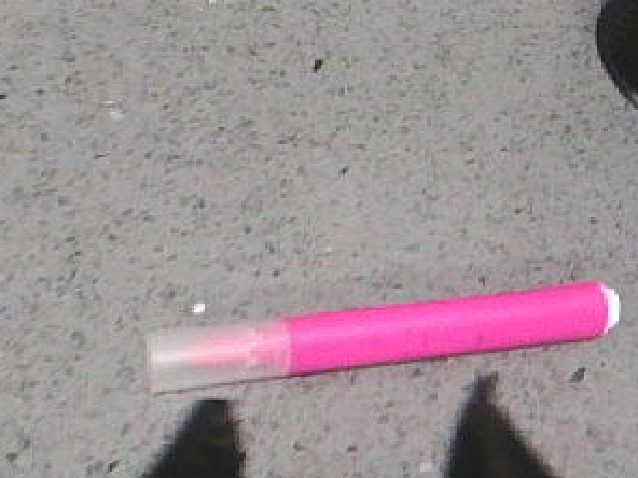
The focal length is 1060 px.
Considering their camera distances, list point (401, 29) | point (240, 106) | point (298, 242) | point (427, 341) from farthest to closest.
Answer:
1. point (401, 29)
2. point (240, 106)
3. point (298, 242)
4. point (427, 341)

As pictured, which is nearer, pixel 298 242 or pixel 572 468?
pixel 572 468

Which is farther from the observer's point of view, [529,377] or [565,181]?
[565,181]

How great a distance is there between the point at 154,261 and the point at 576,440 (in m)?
0.123

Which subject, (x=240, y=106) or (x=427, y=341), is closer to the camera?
(x=427, y=341)

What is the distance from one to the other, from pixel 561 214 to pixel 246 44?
4.47 inches

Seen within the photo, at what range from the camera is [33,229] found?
0.289 meters

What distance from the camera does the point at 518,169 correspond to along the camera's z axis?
13.09 inches

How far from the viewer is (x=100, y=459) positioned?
10.17 inches

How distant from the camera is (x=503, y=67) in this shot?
1.169ft

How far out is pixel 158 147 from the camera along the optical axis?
1.021 ft

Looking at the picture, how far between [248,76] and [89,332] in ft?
0.332

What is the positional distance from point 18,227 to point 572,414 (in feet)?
0.515

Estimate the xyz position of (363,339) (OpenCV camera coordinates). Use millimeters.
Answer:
(11, 26, 274)

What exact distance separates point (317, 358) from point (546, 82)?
0.141 meters

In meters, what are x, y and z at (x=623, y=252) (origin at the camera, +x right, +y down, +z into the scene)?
(0.093, 0.004, 0.322)

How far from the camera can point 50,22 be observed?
329mm

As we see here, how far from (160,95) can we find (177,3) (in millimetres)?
40

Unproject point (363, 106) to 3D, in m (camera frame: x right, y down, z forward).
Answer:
(0.014, -0.042, 0.335)

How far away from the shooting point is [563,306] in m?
0.289

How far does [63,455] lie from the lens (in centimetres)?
25.7

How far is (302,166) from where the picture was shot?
31.7 cm

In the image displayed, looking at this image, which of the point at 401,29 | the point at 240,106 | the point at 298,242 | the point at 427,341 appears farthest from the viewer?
the point at 401,29
